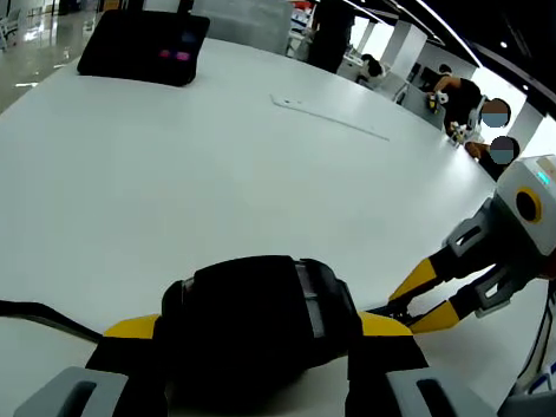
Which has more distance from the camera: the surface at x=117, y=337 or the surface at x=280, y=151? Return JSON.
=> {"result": "surface at x=280, y=151"}
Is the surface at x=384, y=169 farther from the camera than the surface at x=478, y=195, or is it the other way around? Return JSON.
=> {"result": "surface at x=478, y=195"}
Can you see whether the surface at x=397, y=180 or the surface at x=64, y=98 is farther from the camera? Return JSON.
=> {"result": "surface at x=397, y=180"}
